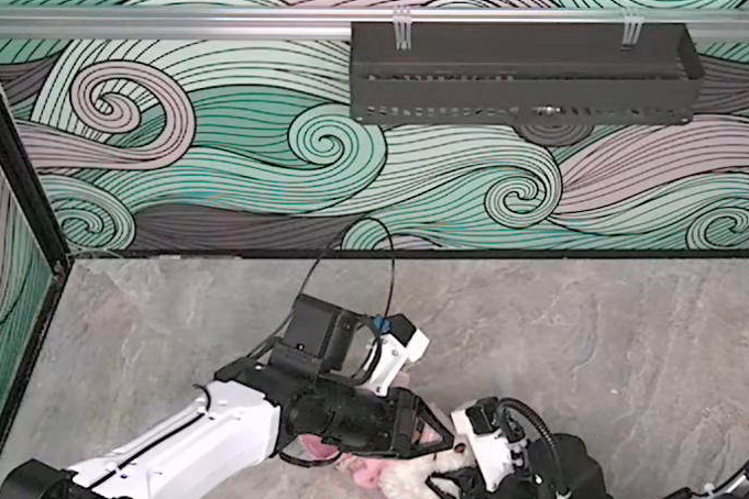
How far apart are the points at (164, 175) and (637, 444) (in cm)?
75.6
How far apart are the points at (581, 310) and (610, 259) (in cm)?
12.7
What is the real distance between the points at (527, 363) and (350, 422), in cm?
40.7
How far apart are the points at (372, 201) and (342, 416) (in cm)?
51.9
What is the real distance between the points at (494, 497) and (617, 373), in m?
0.348
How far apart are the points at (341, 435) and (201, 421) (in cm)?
20.2
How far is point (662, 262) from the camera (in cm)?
123.6
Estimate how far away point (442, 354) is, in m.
1.119
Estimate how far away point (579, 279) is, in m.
1.205
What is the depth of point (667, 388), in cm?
108.1
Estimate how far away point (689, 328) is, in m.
1.146
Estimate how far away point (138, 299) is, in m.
1.182
